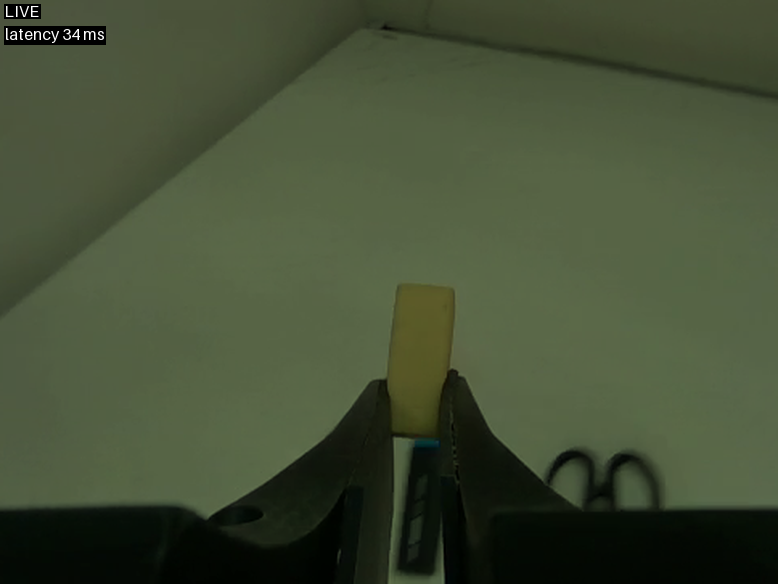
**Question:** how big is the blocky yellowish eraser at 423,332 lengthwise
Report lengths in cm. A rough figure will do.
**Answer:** 3

